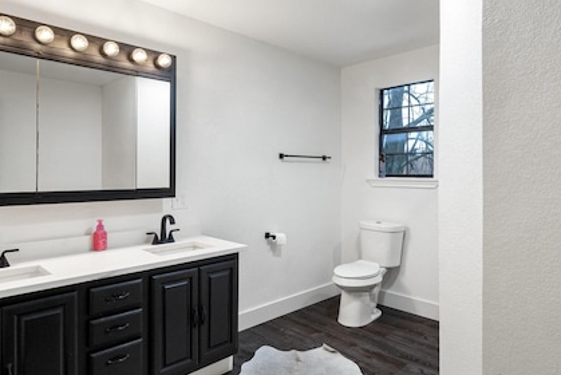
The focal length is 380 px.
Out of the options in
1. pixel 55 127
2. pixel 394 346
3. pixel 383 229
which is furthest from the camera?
pixel 383 229

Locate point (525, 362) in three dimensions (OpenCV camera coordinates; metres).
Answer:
(1.00, 0.71, 1.55)

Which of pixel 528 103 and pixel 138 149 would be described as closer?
pixel 528 103

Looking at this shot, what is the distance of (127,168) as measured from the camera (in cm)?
239

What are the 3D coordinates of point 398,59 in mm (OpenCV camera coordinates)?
(1095, -1193, 3499)

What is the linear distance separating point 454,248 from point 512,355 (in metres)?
0.51

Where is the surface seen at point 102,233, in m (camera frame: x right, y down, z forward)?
(-1.07, 0.28, 2.26)

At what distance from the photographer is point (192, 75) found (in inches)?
108

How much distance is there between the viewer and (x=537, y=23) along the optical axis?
4.90ft

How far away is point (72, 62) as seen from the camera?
213 centimetres

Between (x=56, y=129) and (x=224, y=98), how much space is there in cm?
122

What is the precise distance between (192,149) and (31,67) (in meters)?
1.08

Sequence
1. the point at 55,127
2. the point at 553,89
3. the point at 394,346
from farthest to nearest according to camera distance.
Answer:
the point at 394,346 > the point at 55,127 > the point at 553,89

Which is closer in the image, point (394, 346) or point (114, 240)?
point (114, 240)

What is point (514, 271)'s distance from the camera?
1.57 m

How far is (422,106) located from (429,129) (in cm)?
22

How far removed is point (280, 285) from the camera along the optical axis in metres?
3.41

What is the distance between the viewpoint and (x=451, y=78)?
1910 millimetres

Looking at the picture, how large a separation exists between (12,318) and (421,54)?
342 cm

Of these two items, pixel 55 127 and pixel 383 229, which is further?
pixel 383 229

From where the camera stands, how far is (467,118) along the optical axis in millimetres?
1746

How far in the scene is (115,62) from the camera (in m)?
2.29

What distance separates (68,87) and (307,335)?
94.9 inches
